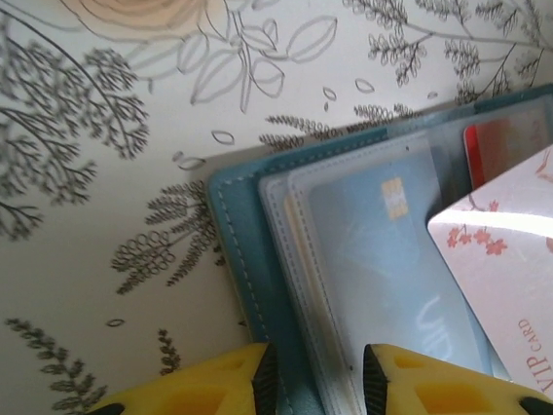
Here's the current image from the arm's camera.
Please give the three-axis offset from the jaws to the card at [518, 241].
60 mm right, 16 mm up and 32 mm forward to reach the card at [518, 241].
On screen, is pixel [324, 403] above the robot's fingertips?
No.
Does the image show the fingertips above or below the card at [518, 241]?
The fingertips appear below the card at [518, 241] in the image.
